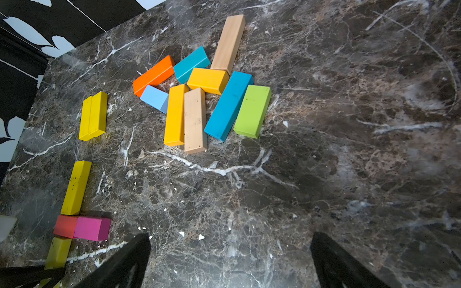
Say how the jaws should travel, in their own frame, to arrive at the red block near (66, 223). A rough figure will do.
11 inches left, then 6 inches down, then 5 inches forward
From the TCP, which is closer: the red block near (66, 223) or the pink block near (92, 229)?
the pink block
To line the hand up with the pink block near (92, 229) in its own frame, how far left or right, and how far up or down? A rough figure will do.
8 inches left, then 5 inches down
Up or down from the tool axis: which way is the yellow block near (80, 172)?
down
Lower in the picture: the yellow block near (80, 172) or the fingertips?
the fingertips
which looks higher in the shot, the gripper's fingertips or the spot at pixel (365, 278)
the gripper's fingertips
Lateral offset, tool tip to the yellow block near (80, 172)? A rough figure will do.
11 inches left
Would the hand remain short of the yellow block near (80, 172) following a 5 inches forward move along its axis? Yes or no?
yes
